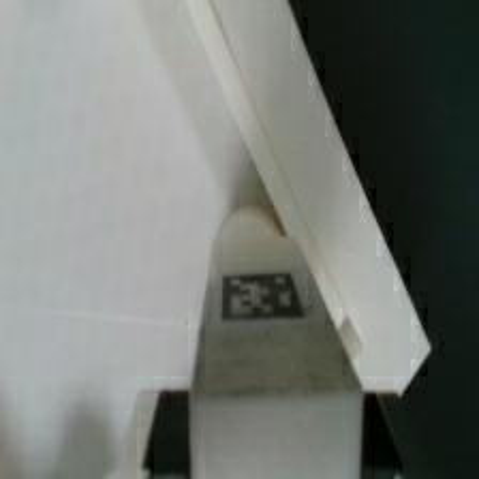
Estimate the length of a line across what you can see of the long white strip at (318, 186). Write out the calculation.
True size ~ 2.8 cm
Opposite edges: (275, 204), (354, 172)
Size in the image = sqrt((354 - 275)**2 + (204 - 172)**2) = 85 px
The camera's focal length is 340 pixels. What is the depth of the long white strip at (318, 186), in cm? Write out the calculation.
Distance = focal length * true size / size in the image = 340 * 2.8 / 85 = 11.2 cm
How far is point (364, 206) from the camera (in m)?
0.119
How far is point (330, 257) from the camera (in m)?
0.121
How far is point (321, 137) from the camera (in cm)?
11.5
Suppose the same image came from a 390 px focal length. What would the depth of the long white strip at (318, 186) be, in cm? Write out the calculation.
Distance = focal length * true size / size in the image = 390 * 2.8 / 85 = 12.8 cm
